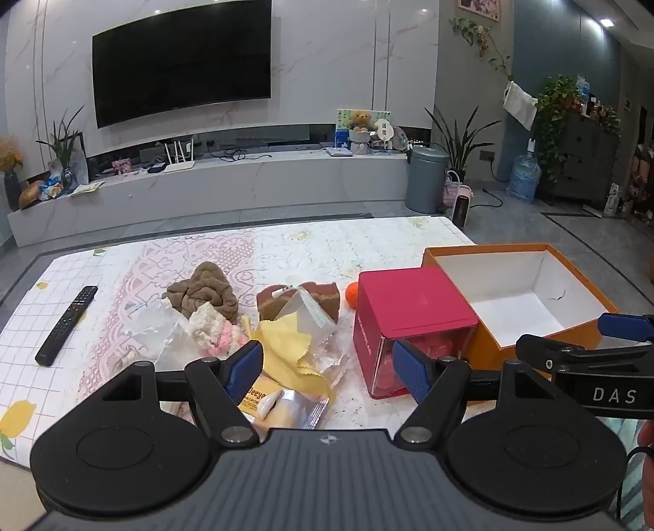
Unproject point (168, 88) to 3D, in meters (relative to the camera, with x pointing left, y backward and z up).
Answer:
(0.985, -1.436, 1.139)

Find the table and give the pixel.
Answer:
(61, 286)

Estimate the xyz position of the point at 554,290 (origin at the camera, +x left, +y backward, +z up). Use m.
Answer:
(-0.424, -0.460, -0.032)

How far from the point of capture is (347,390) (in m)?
0.37

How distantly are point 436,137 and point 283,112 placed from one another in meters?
1.15

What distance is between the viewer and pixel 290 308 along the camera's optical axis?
0.39 meters

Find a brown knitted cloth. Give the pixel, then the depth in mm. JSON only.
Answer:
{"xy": [202, 292], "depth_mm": 446}

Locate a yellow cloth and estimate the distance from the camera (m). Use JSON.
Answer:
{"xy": [292, 347], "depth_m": 0.345}

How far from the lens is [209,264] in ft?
1.59

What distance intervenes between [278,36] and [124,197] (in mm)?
1414

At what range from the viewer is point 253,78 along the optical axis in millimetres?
1531

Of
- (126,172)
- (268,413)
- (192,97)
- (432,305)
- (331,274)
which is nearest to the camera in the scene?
(268,413)

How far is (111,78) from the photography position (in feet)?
4.15

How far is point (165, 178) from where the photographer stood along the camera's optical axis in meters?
1.61

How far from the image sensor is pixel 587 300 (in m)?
0.38

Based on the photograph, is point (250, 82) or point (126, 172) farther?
point (126, 172)

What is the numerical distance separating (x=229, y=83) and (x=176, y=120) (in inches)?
17.31

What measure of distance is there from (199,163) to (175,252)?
1.31 m

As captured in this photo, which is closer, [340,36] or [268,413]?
[268,413]

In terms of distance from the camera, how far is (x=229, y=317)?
0.44 meters
